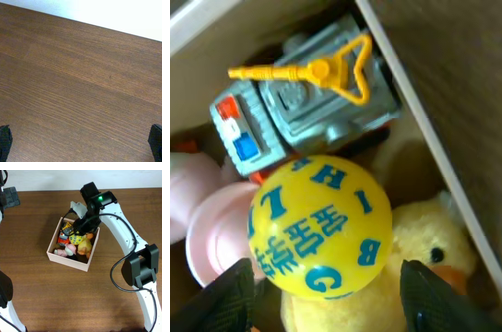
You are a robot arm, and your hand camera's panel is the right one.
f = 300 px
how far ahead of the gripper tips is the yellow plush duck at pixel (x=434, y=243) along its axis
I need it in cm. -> Approximately 4.2 centimetres.
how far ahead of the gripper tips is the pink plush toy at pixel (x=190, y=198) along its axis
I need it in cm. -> Approximately 8.1 centimetres.
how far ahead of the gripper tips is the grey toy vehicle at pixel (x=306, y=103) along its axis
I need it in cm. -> Approximately 5.0 centimetres.
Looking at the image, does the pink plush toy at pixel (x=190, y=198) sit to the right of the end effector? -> Nope.
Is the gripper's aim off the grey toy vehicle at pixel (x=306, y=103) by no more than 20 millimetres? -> Nope.
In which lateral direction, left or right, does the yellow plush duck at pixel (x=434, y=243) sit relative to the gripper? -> Right.
